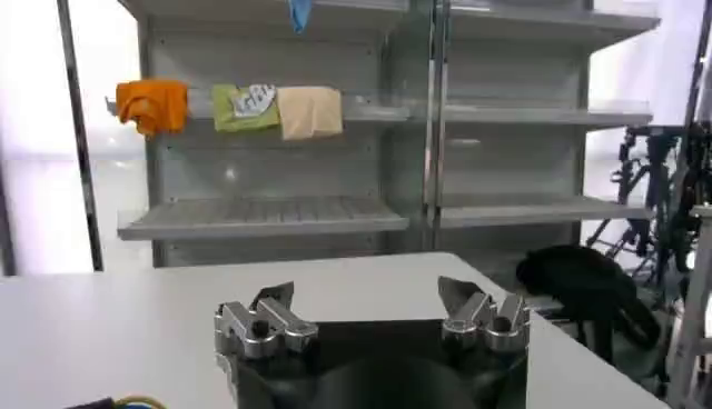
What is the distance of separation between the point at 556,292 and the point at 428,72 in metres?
0.898

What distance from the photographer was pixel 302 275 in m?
0.601

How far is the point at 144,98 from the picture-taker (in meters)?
1.033

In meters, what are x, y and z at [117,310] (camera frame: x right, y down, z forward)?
(-0.313, 0.127, 0.470)

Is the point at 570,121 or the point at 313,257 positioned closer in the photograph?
the point at 570,121

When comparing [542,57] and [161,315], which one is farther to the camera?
[542,57]

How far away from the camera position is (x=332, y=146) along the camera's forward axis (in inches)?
60.32

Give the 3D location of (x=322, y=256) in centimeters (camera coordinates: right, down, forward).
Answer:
(-16.4, 19.1, 158.2)

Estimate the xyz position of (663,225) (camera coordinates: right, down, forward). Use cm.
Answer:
(135.3, 6.0, 162.6)

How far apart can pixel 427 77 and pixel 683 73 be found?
1.865 metres

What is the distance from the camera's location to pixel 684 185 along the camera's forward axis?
5.370ft

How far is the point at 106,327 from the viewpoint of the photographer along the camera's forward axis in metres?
0.429

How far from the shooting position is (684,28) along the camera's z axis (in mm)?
1942

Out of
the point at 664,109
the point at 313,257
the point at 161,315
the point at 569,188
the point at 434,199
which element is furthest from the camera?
the point at 664,109

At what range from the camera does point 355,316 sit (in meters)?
0.467

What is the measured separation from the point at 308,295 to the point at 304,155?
3.496ft

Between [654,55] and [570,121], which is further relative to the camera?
[654,55]

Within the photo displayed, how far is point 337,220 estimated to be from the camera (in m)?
1.235

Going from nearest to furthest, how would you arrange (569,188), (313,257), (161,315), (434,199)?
(161,315) < (434,199) < (313,257) < (569,188)

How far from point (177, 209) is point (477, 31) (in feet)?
4.277

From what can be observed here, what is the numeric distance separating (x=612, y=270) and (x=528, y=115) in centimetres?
61.6

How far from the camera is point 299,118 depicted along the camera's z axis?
3.687 feet

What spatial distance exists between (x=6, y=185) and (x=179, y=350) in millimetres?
1793
